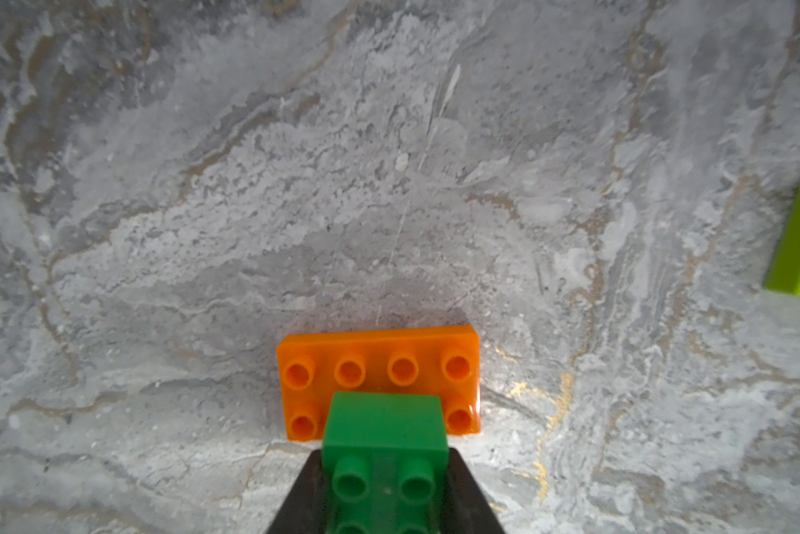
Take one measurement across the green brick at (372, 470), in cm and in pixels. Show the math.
Actual size ≈ 2.9 cm
Edges: (323, 468), (444, 473)
Apparent size = √((444 - 323)² + (473 - 468)²) = 121 px
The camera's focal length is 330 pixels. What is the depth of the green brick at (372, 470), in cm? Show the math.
Distance from the camera = focal length · actual size / apparent size = 330 · 2.9 / 121 = 7.9 cm
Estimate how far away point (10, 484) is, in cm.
12.6
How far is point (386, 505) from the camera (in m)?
0.082
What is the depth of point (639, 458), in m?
0.116
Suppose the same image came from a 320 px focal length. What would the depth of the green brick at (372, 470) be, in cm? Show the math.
Distance from the camera = focal length · actual size / apparent size = 320 · 2.9 / 121 = 7.7 cm
